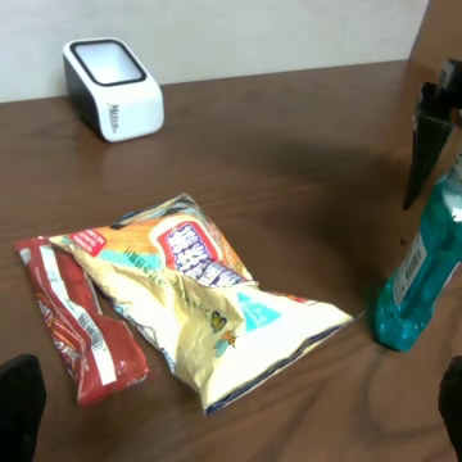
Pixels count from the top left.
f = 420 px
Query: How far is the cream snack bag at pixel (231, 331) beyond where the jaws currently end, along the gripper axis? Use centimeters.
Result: 12
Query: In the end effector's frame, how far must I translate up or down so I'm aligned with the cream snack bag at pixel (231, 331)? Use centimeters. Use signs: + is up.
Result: -9
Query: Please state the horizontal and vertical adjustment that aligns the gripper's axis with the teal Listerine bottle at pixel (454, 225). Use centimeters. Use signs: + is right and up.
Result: [13, -4]
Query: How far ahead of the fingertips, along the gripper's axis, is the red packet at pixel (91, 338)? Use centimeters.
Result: 14
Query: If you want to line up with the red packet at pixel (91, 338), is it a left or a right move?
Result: left
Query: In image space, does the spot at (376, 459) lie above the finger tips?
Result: no
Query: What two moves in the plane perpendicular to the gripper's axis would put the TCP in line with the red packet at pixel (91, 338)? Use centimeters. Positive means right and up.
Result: [-9, -10]
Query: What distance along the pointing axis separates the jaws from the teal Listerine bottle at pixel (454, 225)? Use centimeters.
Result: 16
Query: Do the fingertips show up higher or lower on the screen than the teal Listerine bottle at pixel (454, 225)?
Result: lower
